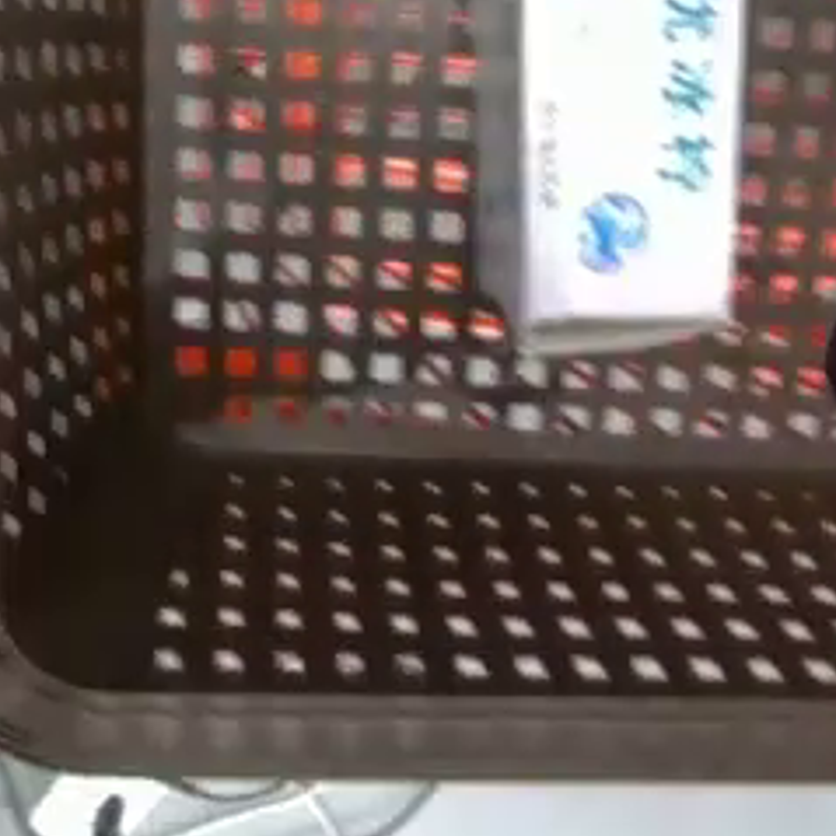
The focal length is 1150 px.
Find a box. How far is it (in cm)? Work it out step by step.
Position in the image: (631, 47)
Endpoints: (519, 43), (743, 43)
Apparent size = 743 - 519 = 224 px
Physical size ≈ 3.7 cm
Distance = focal length · physical size / apparent size = 1150 · 3.7 / 224 = 19.0 cm
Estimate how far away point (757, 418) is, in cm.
26.7
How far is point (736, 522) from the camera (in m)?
0.25
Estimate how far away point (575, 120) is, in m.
0.19
